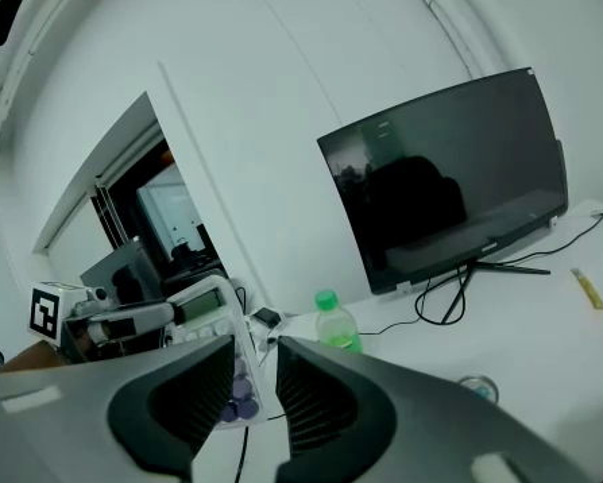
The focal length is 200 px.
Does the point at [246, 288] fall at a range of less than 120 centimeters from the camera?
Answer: Yes
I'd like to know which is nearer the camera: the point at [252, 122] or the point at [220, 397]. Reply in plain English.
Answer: Pretty sure it's the point at [220, 397].
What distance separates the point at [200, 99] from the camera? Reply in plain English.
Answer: The camera is 57.7 centimeters from the point at [200, 99].
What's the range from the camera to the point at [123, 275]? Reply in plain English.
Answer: It's about 53.7 centimeters away.
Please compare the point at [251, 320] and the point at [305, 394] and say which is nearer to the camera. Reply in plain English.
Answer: The point at [305, 394] is the nearer one.
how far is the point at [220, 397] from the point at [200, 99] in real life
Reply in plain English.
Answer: 82.9 centimeters or so.
